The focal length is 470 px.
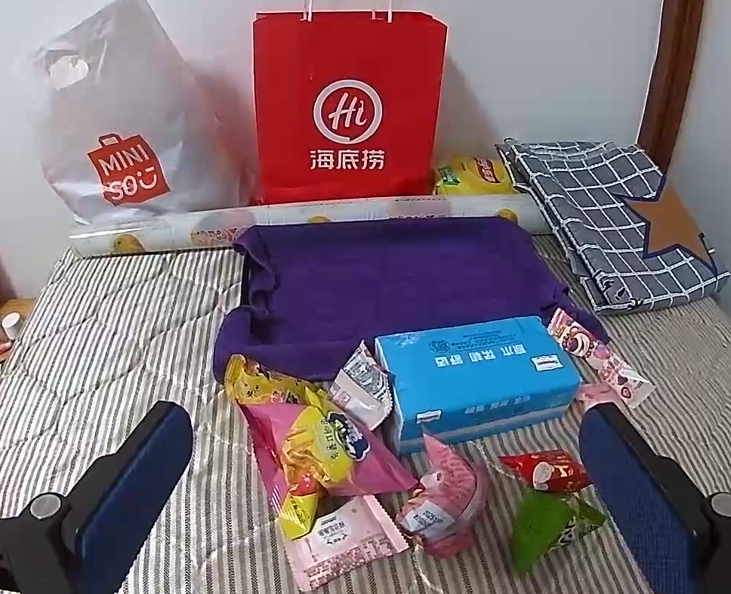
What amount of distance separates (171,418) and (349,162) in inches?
20.61

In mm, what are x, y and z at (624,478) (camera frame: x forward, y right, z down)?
(82, 54, 39)

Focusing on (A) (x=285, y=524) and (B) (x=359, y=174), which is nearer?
(A) (x=285, y=524)

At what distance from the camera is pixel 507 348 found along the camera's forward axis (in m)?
0.369

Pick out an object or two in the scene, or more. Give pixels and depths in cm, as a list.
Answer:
- blue box [475, 380]: 34.4 cm
- paper roll [305, 221]: 55.4 cm
- flat pink packet [346, 542]: 28.0 cm
- green packet [547, 524]: 25.9 cm
- white plastic bag [124, 127]: 45.9 cm
- striped table [109, 354]: 42.2 cm

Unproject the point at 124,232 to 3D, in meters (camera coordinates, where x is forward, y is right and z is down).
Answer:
(0.524, -0.304, -0.077)

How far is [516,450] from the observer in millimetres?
360

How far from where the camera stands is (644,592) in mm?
248

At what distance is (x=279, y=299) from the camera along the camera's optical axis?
0.492 meters

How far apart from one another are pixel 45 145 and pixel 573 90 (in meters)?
0.801

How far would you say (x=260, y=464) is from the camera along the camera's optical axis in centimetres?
30.1

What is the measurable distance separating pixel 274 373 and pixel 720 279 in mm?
601

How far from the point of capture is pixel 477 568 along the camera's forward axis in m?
0.280

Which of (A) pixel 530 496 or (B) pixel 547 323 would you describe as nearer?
(A) pixel 530 496

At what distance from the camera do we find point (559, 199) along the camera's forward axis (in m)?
0.551

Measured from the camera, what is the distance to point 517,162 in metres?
0.603

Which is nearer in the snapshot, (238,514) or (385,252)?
(238,514)

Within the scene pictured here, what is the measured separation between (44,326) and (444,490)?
18.02 inches
